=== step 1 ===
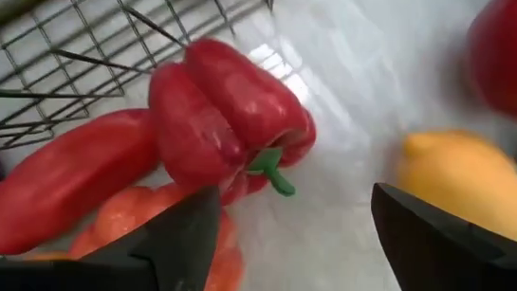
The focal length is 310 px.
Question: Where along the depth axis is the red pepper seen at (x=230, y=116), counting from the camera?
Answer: 0.125 m.

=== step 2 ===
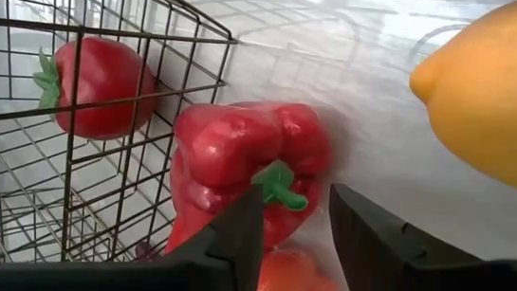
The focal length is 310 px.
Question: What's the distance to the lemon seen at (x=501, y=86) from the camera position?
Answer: 0.077 m.

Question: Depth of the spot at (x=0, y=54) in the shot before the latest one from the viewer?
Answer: 0.194 m.

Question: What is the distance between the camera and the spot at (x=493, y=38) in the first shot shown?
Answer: 0.144 m.

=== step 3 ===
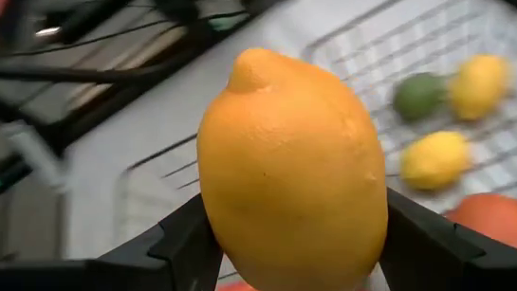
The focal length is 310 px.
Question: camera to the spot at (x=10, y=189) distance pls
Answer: 0.665 m.

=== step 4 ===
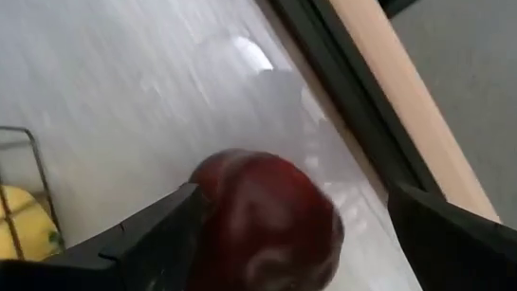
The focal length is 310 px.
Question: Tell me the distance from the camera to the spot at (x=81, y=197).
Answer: 0.168 m.

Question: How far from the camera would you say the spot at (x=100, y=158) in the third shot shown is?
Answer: 0.581 m.

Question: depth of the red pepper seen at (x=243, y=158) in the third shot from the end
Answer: 0.120 m.

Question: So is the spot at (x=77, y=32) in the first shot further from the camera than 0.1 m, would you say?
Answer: Yes.

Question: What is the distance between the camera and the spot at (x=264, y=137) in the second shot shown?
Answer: 0.120 m.

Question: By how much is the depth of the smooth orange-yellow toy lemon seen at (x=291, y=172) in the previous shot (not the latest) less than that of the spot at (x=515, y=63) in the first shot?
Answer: 0.066 m.

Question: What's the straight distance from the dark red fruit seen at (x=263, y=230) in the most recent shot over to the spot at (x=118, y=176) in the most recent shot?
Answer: 0.101 m.

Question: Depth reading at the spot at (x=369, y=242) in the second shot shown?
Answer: 0.074 m.

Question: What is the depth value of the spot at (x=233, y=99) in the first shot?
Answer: 0.124 m.

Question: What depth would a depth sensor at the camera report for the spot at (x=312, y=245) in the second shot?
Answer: 0.171 m.

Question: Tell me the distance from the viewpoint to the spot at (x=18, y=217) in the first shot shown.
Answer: 0.159 m.

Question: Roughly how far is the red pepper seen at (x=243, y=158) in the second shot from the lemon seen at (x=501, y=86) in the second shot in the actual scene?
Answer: 0.083 m.

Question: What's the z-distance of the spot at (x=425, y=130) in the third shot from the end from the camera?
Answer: 0.129 m.

